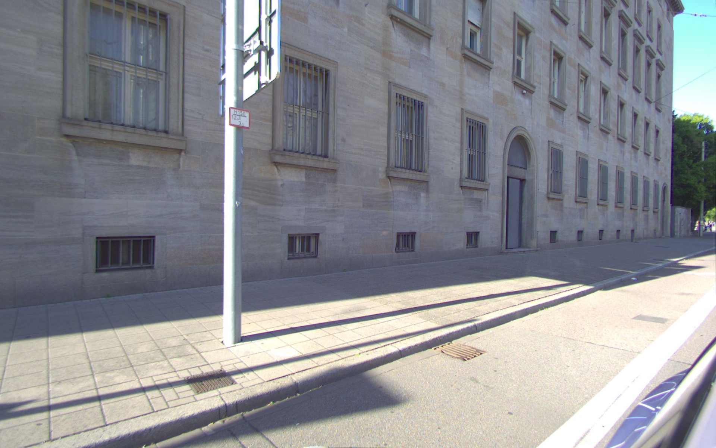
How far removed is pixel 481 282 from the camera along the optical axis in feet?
26.4

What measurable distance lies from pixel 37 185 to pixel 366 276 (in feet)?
19.1

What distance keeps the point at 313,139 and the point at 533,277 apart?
613cm

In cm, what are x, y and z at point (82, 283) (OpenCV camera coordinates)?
(-404, 91, 554)

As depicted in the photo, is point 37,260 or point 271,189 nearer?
point 37,260

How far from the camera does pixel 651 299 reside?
7322 millimetres

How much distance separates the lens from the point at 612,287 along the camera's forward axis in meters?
8.77

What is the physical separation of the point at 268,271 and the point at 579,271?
8.35 meters

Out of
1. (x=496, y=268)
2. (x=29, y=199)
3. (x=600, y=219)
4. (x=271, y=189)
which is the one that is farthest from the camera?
(x=600, y=219)

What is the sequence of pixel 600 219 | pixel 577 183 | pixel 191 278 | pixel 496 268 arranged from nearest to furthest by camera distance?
pixel 191 278, pixel 496 268, pixel 577 183, pixel 600 219

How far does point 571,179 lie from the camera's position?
17794mm

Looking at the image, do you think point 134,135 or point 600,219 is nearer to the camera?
point 134,135

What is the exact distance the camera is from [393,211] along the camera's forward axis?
9.85 metres

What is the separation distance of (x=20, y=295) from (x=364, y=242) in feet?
21.0

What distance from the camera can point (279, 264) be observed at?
25.2ft

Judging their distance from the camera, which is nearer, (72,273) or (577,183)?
(72,273)

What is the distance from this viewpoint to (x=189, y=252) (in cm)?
653

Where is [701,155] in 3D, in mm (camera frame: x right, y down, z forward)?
(42308, -7456, 44931)

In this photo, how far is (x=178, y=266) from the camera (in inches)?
253

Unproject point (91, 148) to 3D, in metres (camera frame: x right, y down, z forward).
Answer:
(-3.96, -1.03, 5.60)

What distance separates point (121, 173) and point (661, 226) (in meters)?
37.5

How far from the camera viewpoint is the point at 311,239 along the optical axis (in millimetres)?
8262

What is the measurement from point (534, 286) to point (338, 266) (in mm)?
4289
